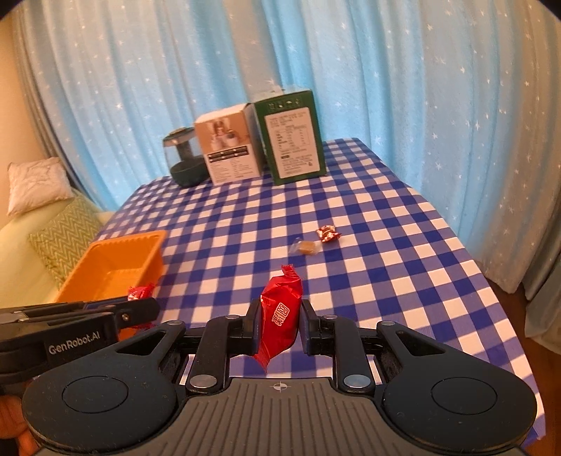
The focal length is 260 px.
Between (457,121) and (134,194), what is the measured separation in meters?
1.122

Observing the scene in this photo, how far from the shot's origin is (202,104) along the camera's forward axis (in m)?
0.846

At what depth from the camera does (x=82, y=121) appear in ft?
3.217

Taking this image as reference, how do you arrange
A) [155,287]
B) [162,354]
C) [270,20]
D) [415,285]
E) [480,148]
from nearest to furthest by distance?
1. [162,354]
2. [415,285]
3. [155,287]
4. [270,20]
5. [480,148]

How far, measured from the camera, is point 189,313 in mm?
362

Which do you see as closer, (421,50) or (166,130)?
(421,50)

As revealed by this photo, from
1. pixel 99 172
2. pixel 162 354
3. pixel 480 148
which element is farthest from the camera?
pixel 99 172

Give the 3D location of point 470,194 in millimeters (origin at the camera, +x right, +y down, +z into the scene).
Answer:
(731, -184, 802)

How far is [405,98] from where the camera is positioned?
2.216ft

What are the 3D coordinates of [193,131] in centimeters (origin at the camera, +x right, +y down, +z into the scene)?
(-24.3, -31.2, 66.4)

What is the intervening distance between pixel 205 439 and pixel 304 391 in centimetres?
2.6

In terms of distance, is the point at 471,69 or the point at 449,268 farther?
the point at 471,69

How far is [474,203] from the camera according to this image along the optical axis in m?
0.826

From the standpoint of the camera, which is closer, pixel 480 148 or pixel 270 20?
pixel 270 20

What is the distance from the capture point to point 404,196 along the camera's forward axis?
466mm

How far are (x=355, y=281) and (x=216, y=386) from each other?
12.40 inches

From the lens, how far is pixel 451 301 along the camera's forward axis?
27.7cm

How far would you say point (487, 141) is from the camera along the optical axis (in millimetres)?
660

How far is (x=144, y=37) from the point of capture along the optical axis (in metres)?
0.676

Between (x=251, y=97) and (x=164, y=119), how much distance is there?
1.428 feet

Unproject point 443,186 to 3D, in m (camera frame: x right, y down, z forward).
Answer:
(0.595, -0.207, 0.807)

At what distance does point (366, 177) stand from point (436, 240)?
0.233 meters

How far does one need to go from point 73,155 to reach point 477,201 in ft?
6.739
